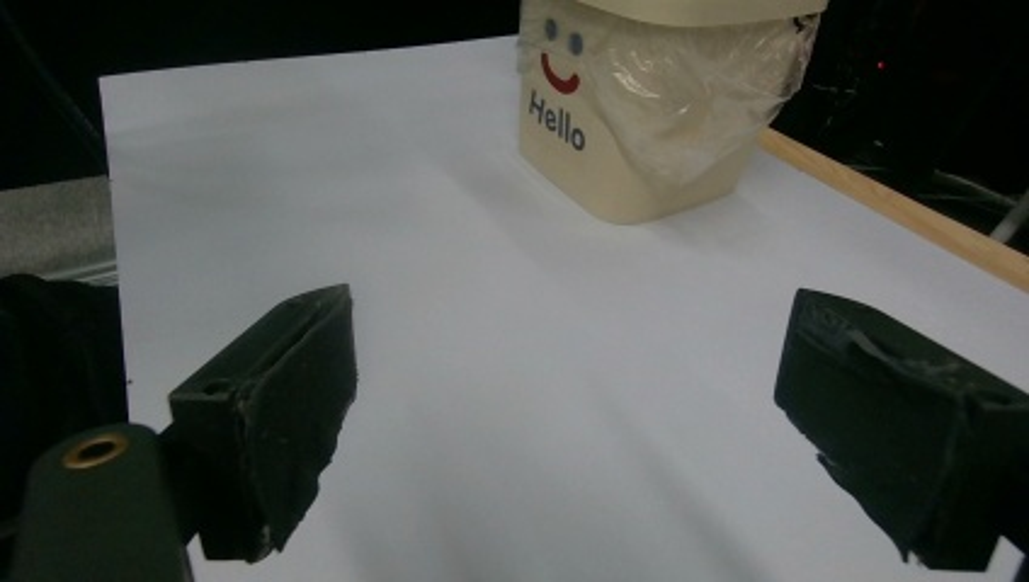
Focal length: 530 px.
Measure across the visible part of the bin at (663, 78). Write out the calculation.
True size ≈ 17.8 cm
Edge pixels: (520, 111), (775, 111)
Size in pixels = 775 - 520 = 255 px
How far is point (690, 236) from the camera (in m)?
0.366
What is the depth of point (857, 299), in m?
0.326
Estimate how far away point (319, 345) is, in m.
0.079
